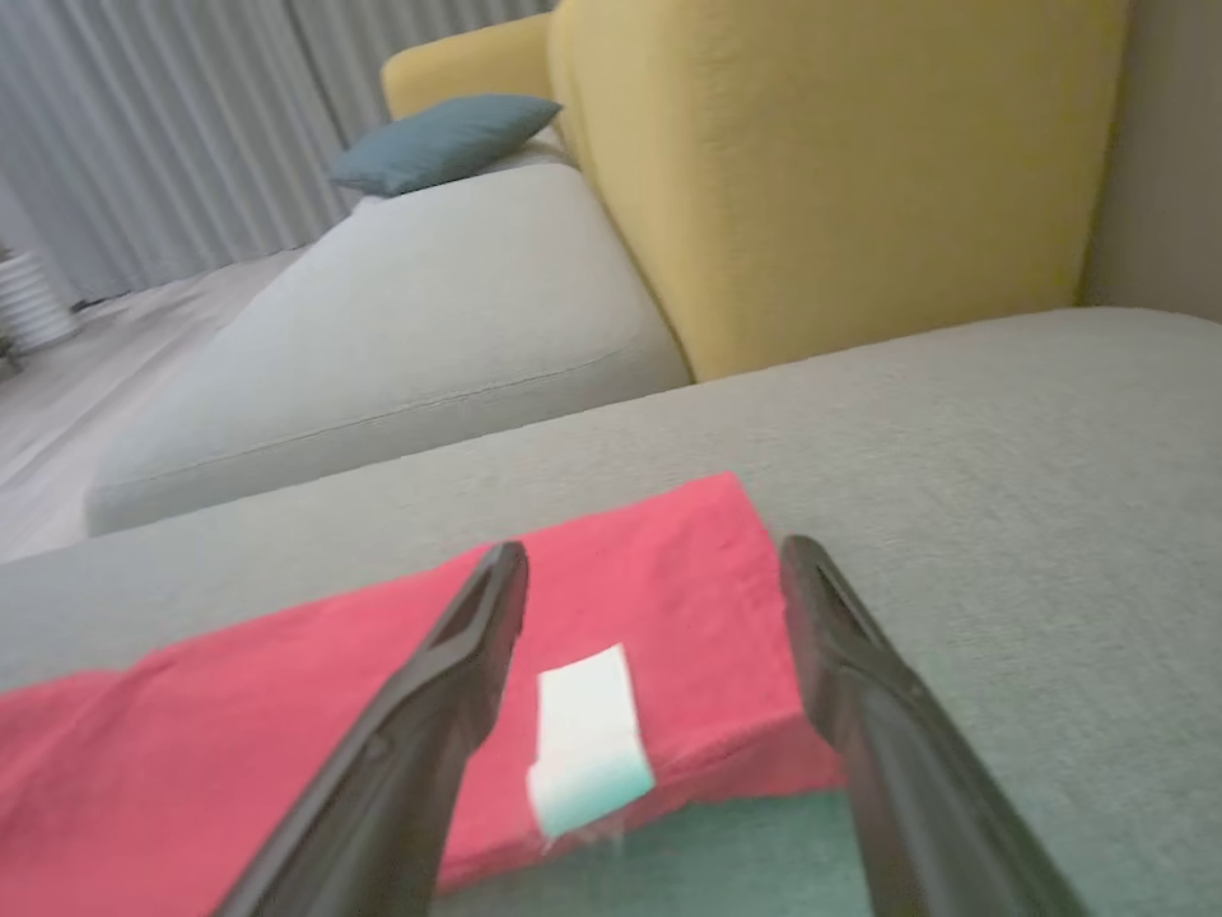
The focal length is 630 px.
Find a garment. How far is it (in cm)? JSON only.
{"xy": [149, 764], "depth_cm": 17.7}
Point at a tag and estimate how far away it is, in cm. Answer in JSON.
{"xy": [589, 726], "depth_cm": 16.0}
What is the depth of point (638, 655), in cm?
17.7
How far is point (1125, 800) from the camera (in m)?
0.15
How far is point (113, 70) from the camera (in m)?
2.75
